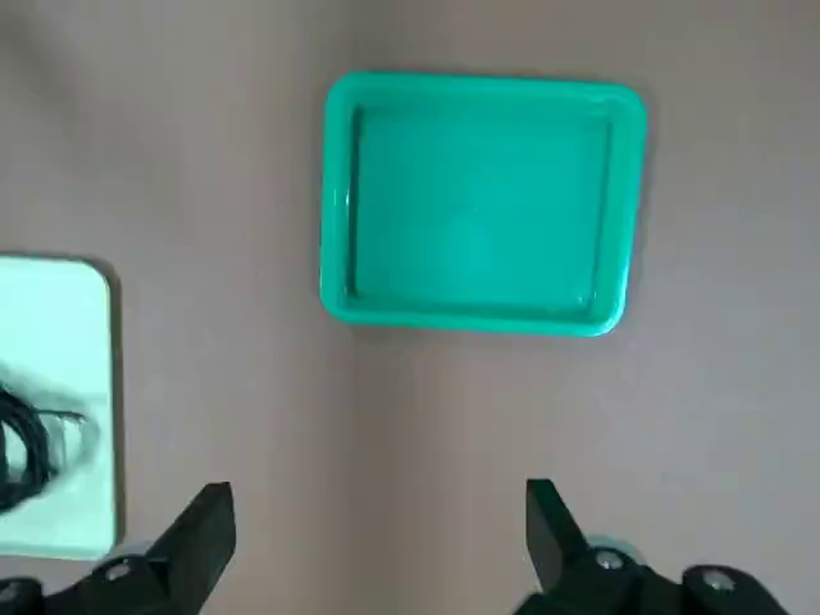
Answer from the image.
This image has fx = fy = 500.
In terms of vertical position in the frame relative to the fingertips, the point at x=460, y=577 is further down.
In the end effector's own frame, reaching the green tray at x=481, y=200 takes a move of 3.3 inches to the right, 5.1 inches up and 16.3 inches forward.
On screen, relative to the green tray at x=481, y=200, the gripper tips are lower.
